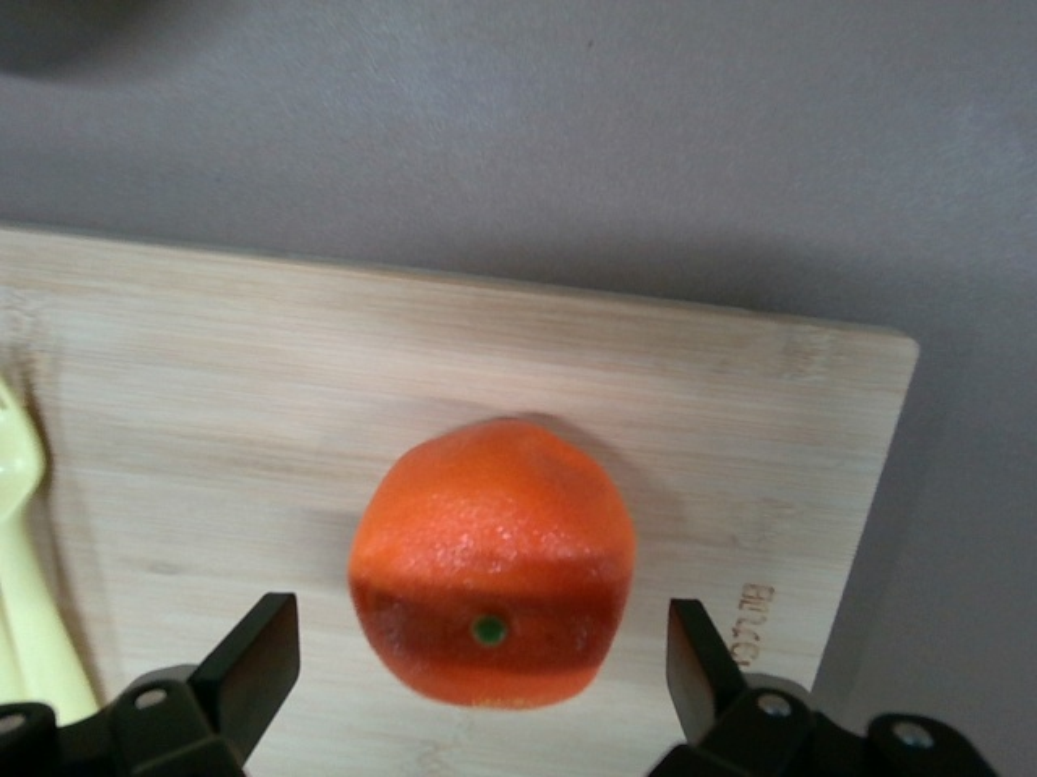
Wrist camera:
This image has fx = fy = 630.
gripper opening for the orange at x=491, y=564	3 inches.
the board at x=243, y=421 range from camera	8 inches.
